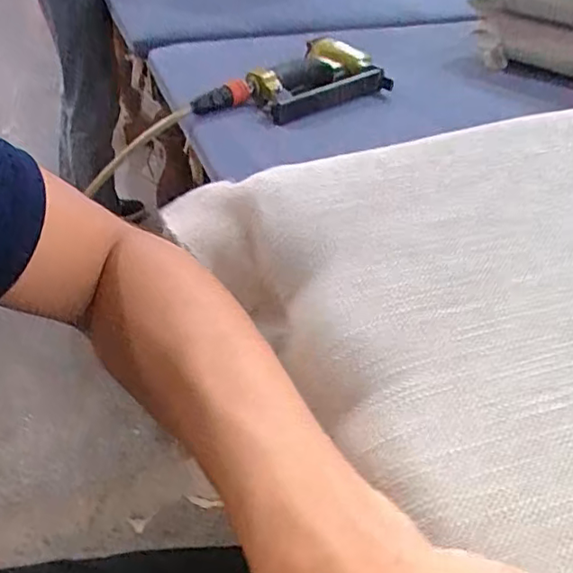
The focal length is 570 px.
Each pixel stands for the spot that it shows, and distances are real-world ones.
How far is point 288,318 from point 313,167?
12.7cm

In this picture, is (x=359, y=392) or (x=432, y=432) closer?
(x=432, y=432)

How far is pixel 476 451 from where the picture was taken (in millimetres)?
251

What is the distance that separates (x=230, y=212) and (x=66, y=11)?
1214mm

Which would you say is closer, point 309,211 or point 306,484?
point 306,484

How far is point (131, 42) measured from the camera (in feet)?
3.13

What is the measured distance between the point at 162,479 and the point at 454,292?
991mm

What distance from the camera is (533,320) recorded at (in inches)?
11.92

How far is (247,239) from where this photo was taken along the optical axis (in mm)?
386

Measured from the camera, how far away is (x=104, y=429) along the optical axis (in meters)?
1.24

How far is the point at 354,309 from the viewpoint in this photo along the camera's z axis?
32.0 centimetres

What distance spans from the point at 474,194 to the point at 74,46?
1.31m

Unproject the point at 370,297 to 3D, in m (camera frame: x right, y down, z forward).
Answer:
(0.048, 0.006, 0.324)

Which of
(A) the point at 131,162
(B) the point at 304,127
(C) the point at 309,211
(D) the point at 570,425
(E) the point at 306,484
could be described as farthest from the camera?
(A) the point at 131,162

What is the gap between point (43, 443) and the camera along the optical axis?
1228 millimetres

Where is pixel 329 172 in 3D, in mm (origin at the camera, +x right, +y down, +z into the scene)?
(31, -84, 417)

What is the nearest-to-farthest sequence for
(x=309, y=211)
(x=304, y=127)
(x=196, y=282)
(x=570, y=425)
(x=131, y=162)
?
1. (x=570, y=425)
2. (x=196, y=282)
3. (x=309, y=211)
4. (x=304, y=127)
5. (x=131, y=162)

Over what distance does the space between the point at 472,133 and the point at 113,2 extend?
0.91m

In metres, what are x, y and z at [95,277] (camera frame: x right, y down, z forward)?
(-0.110, -0.005, 0.324)

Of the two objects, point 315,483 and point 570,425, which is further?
point 570,425

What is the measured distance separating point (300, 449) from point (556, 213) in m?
0.24

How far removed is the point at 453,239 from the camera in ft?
1.16

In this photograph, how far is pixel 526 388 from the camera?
27.2cm
